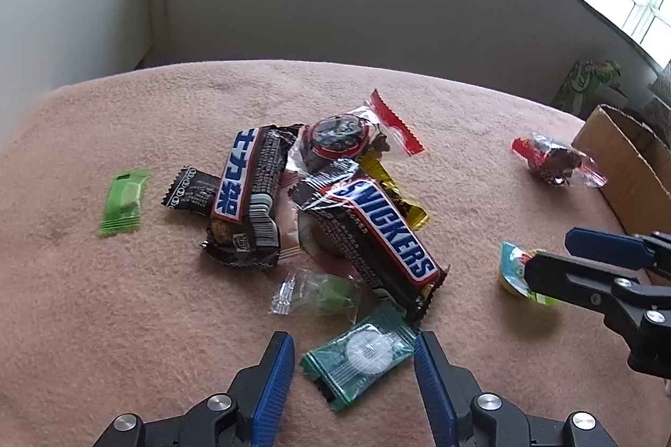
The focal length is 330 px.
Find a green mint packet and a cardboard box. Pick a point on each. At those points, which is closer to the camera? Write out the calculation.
Green mint packet: pixel (344, 366), depth ≈ 12.0 cm
Cardboard box: pixel (629, 154), depth ≈ 20.5 cm
Comparison: 12.0 < 20.5
Answer: green mint packet
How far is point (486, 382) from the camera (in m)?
0.132
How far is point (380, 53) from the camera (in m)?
0.644
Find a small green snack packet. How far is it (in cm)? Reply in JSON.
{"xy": [121, 217], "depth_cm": 13.9}
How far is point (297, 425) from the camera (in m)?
0.109
